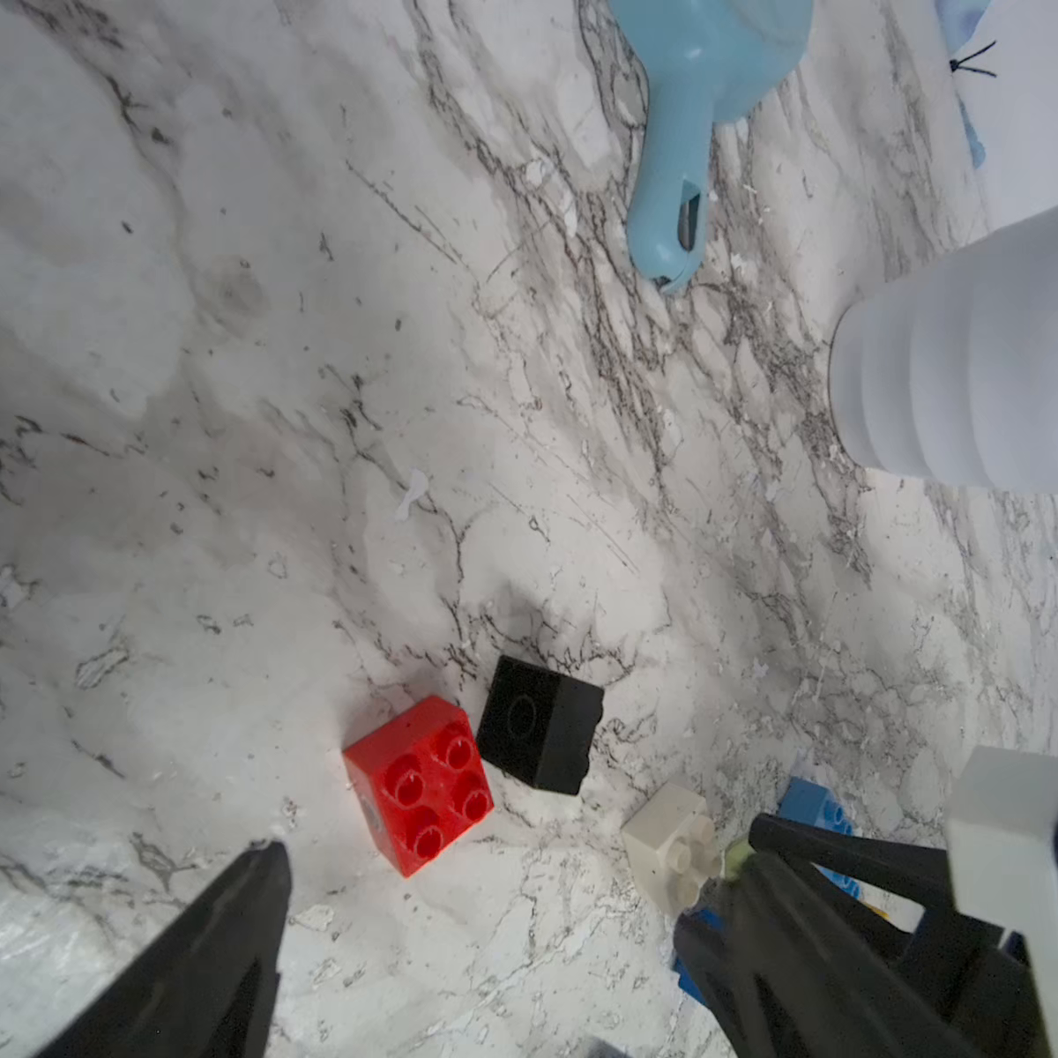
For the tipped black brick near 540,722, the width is 37 mm.
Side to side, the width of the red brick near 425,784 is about 34 mm.
